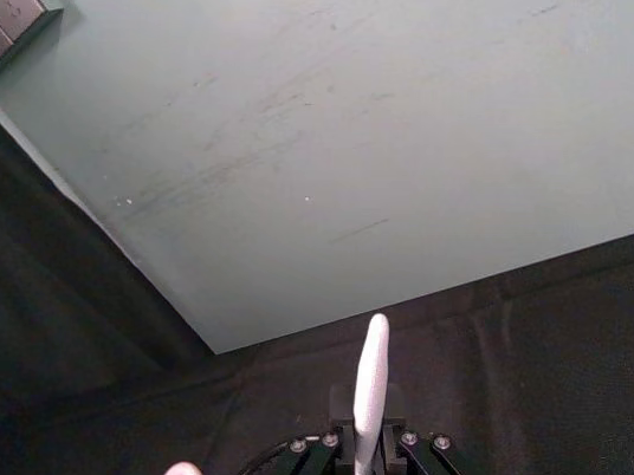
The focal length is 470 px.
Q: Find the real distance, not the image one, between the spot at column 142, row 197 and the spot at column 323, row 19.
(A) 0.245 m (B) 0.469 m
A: (B)
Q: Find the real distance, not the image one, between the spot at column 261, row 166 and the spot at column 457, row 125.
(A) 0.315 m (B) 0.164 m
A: (A)
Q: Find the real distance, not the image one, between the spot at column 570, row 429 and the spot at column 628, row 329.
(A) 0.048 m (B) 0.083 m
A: (B)
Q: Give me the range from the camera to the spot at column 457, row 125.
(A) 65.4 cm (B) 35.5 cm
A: (A)
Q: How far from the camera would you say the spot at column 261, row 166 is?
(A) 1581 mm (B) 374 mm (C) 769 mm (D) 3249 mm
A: (C)
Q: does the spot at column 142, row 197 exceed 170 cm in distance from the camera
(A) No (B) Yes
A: (A)
